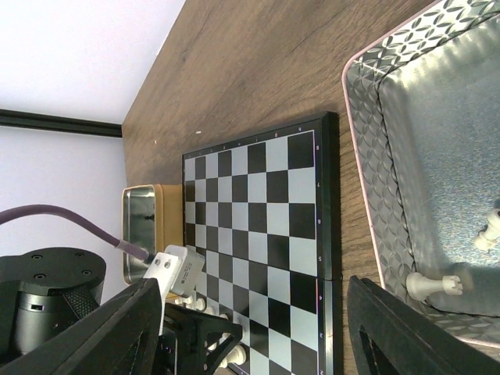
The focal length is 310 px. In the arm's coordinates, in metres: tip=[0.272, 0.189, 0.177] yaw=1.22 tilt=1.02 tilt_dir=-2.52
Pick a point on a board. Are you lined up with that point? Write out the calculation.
Board: pixel (262, 191)
Where the gripper would land if lowered vertically: (458, 252)
Offset right in the picture ~ -0.174 m
Offset up in the picture ~ 0.044 m
Picture right, in the arm's axes = (cos(yaw), sin(yaw)) = (cos(1.22), sin(1.22)) = (0.344, 0.939)
Picture up, in the arm's axes = (-sin(yaw), cos(yaw)) = (-0.939, 0.344)
Move = offset right * picture right + offset up * picture up = -0.174 * (0.344, 0.939) + 0.044 * (-0.939, 0.344) = (-0.101, -0.148) m
Goal = tip + move = (0.272, 0.189) + (-0.101, -0.148) = (0.171, 0.041) m
Length of the move = sqrt((-0.101)**2 + (-0.148)**2) = 0.179 m
Lined up (within 0.02 m)? 0.179 >= 0.02, so no
